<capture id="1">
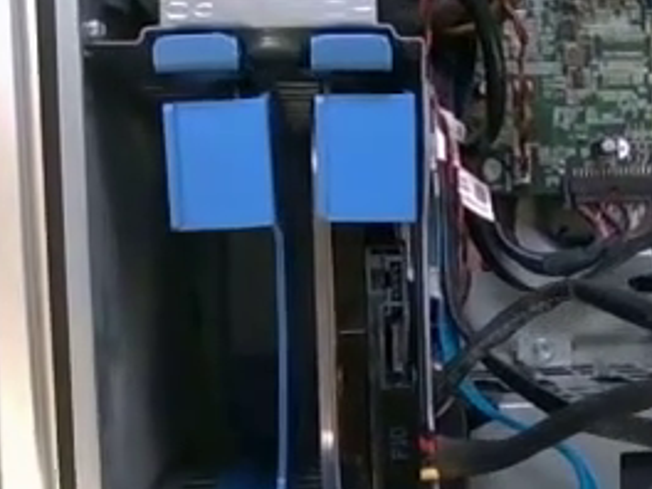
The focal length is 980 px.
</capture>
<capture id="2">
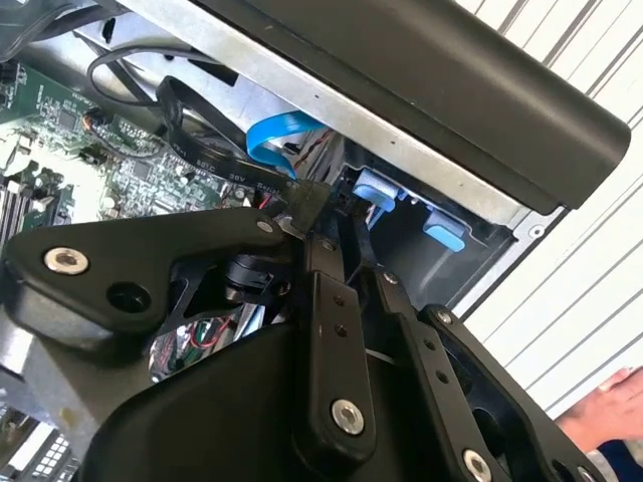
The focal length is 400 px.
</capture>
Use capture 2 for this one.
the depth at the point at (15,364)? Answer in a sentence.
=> Measured from the camera, the point at (15,364) is 6.7 centimetres away.
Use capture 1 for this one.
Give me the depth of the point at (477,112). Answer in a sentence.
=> The z-distance from the camera to the point at (477,112) is 30.5 centimetres.
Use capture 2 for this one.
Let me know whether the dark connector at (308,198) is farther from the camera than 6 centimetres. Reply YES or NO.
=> YES
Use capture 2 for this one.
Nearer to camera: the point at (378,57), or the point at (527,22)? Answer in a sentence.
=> Of the two, the point at (378,57) and the point at (527,22), the one nearest the camera is the point at (378,57).
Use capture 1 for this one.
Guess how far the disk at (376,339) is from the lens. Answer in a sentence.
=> In camera coordinates, the disk at (376,339) has a depth of 20.8 centimetres.
